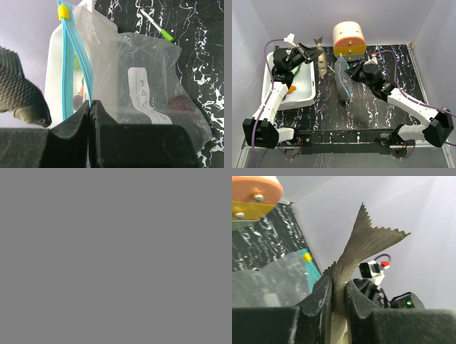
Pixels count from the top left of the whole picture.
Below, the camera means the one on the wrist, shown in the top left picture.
The range from the camera to the dark purple-brown ball located at (181, 103) is 32.7 centimeters.
Along the camera's viewing axis, the teal zipper located at (68, 62) is 14.6 centimeters out.
The real-world distance between the dark purple-brown ball located at (181, 103) and the teal zipper located at (68, 62) is approximately 26.8 centimeters.
In the real scene, the spot at (3, 87) and the spot at (102, 10) are separated by 57.7 centimeters, point to point.
The direct distance between the spot at (177, 39) and the spot at (22, 78) works out to 34.7 centimeters.
Depth comparison of the spot at (22, 78) and the spot at (124, 147): the farther is the spot at (22, 78).
The scene depth at the spot at (102, 10) is 64.4 centimeters.
The spot at (200, 34) and the spot at (124, 147) sit about 38.0 centimeters from each other.
